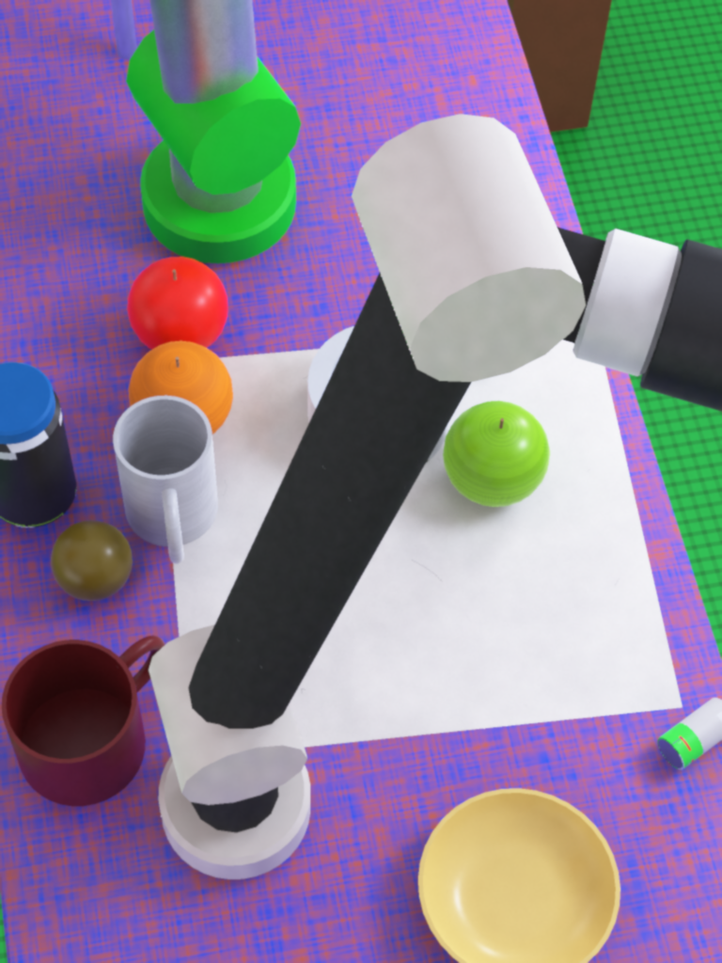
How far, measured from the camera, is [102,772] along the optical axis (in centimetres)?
120.4

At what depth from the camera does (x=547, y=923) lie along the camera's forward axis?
120.4cm

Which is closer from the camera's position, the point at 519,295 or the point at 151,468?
the point at 519,295

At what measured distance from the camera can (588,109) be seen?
2750 millimetres

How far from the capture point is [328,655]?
1.302m

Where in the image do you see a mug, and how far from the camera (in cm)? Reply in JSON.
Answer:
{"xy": [166, 449], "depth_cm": 135.2}

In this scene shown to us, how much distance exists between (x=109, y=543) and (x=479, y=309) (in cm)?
59.4

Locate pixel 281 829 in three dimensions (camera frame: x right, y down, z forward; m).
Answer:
(-0.051, 0.225, 1.200)

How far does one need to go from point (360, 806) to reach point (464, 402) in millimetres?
334

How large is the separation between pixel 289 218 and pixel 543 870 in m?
0.561

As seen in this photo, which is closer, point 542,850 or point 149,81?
point 542,850

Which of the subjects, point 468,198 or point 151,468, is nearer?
point 468,198

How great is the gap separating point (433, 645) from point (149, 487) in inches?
8.97

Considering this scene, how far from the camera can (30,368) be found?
1265 mm

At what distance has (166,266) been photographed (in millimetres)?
1387

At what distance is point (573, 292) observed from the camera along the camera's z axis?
29.67 inches

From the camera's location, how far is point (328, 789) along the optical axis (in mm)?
1252

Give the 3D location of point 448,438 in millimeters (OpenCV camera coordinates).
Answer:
(63, -31, 1336)
